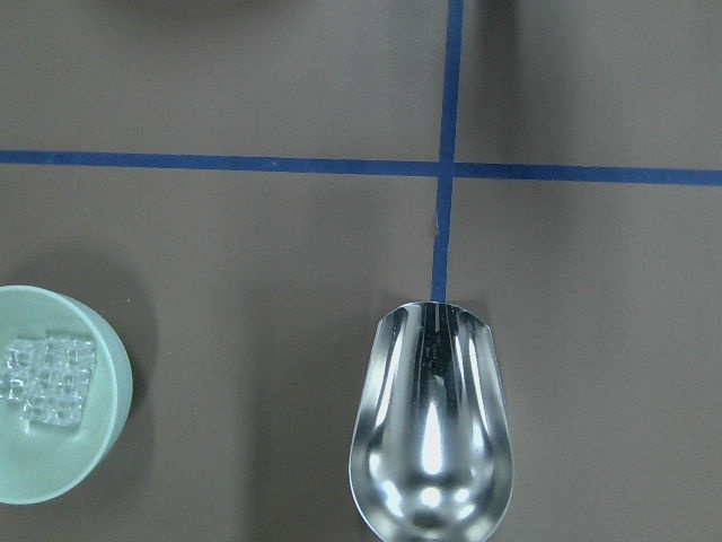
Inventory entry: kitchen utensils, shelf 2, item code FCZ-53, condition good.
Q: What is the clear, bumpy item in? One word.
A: Bowl
Q: Tell me the distance from the viewpoint to the metal scoop at (431, 429). I need it in cm. Just the number.
A: 32.1
Q: Tell me if point (94, 308) is beyond 30 cm from the camera. (yes/no)
A: Yes
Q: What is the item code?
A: FCZ-53
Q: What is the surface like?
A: It is a flat, grey-brown surface marked with blue lines.
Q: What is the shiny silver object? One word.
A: Scoop
